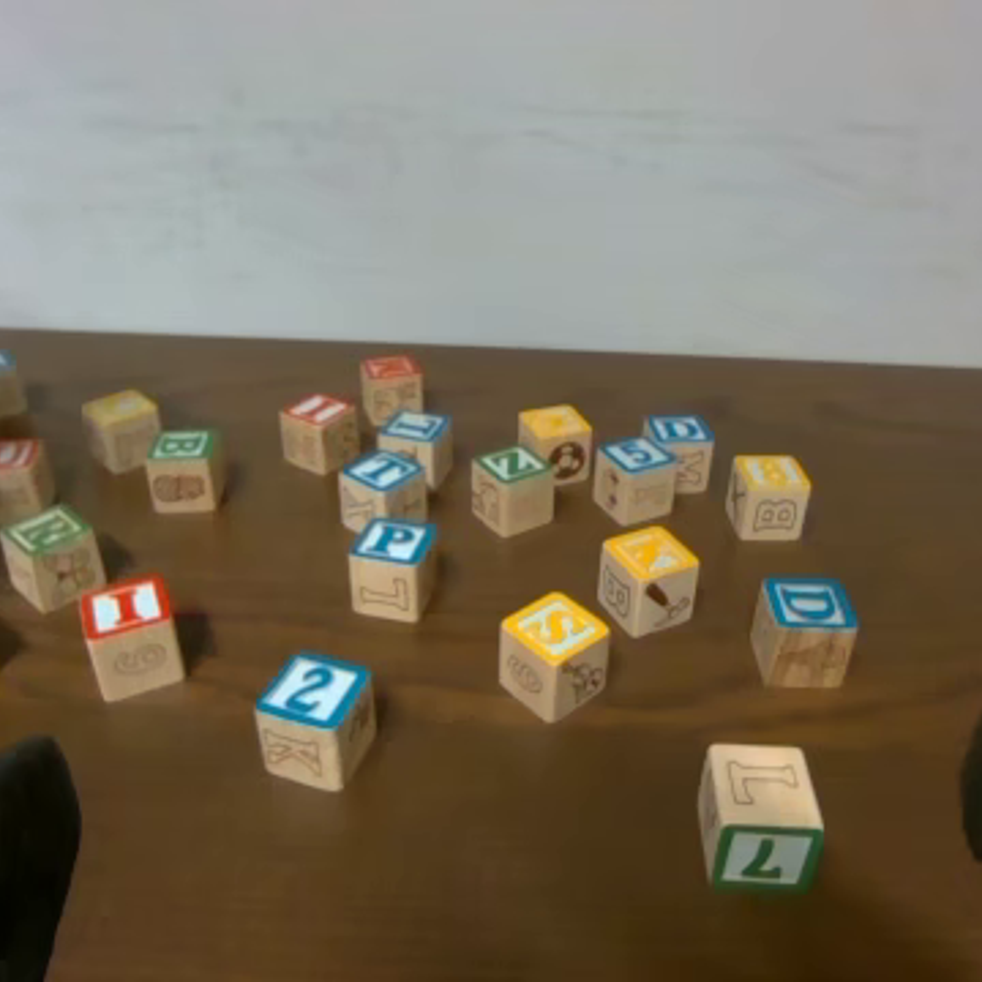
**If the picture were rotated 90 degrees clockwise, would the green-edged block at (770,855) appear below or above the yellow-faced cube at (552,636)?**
Below

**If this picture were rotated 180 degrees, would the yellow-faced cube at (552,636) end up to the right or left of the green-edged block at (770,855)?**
Right

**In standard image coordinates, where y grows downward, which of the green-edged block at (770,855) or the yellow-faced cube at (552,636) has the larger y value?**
The green-edged block

